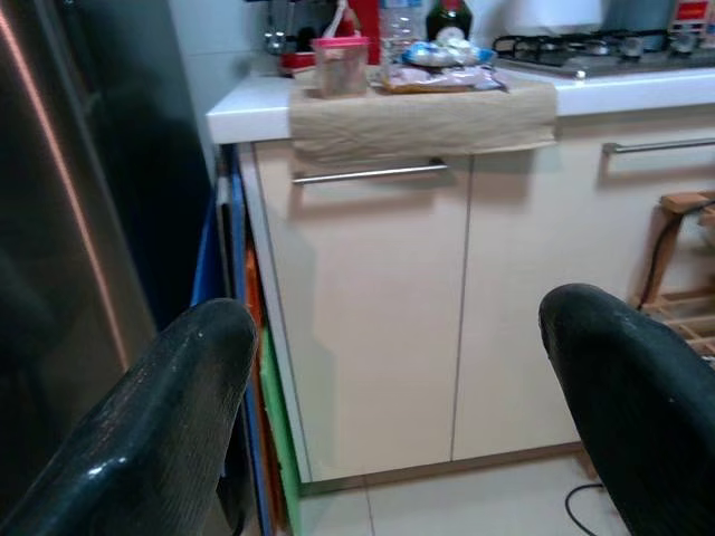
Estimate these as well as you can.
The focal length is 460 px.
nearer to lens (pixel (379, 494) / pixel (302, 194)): Pixel (302, 194)
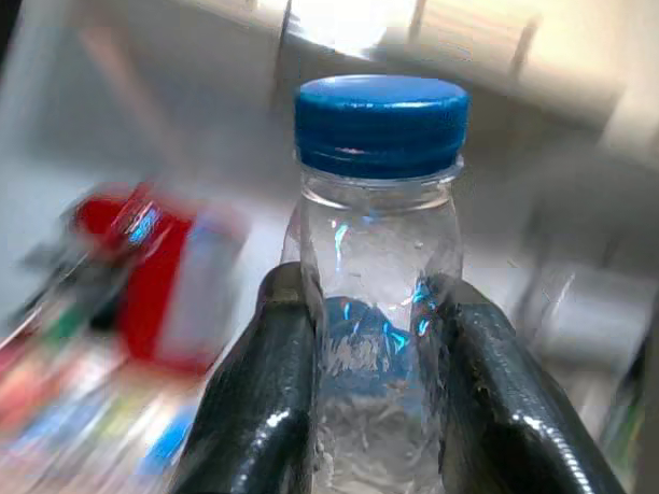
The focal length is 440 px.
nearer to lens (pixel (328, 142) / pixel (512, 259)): Pixel (328, 142)
